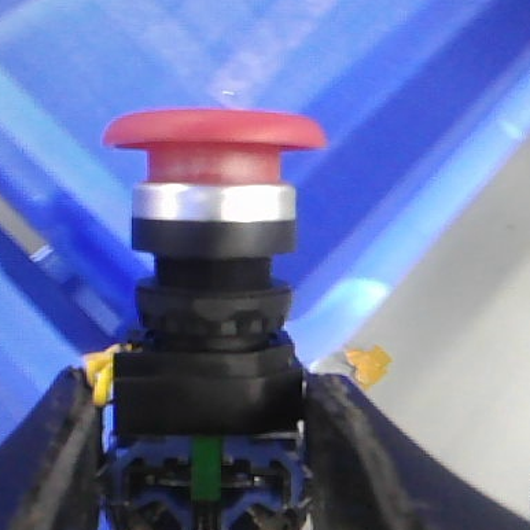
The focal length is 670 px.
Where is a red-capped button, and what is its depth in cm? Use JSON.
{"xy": [197, 146], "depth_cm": 10.6}
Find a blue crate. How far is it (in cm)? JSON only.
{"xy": [426, 69], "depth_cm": 48.9}
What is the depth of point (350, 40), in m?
0.484
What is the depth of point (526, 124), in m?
0.277
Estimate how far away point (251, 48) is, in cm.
46.5
